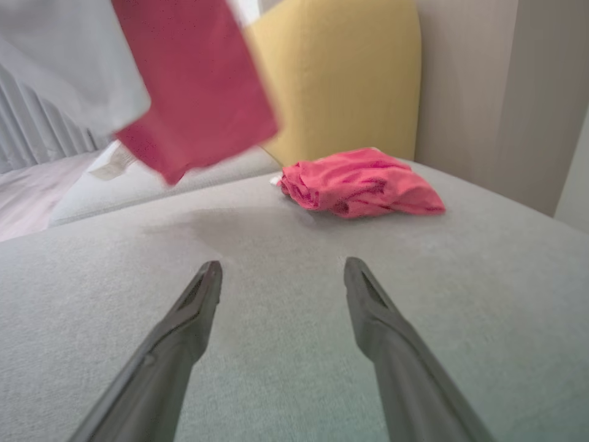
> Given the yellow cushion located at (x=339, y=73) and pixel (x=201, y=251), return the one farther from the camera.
The yellow cushion located at (x=339, y=73)
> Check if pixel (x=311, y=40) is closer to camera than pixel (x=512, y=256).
No
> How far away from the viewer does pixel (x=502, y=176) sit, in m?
0.650 m
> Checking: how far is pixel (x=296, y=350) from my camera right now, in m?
0.207 m
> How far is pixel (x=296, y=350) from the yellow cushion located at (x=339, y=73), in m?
0.585 m
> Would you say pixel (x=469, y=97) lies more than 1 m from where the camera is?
No
